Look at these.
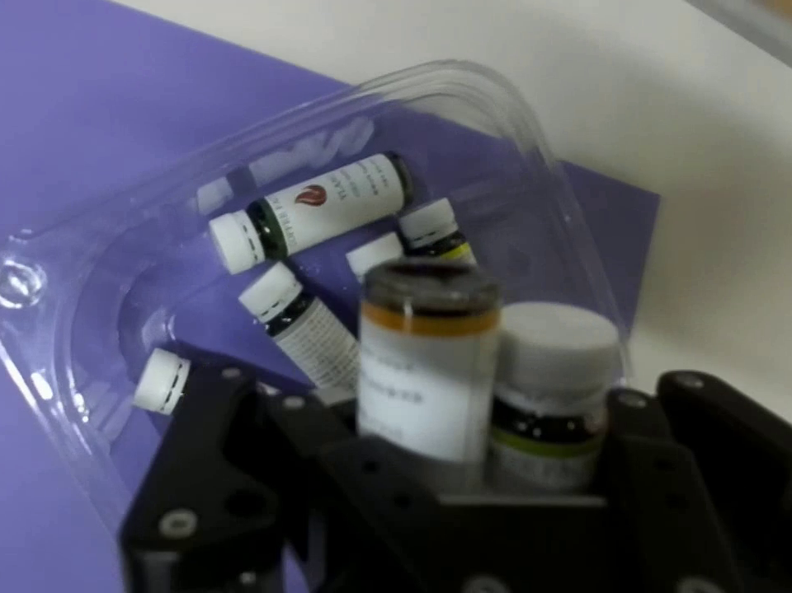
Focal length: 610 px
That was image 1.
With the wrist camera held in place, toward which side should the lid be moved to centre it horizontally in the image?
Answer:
right
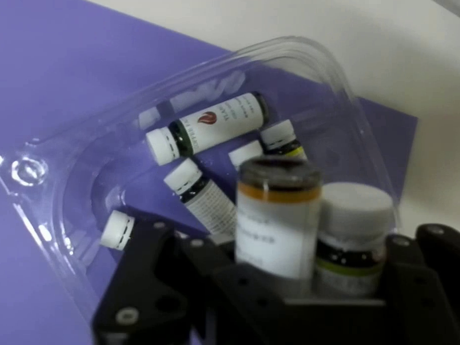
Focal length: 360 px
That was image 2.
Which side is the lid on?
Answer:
left
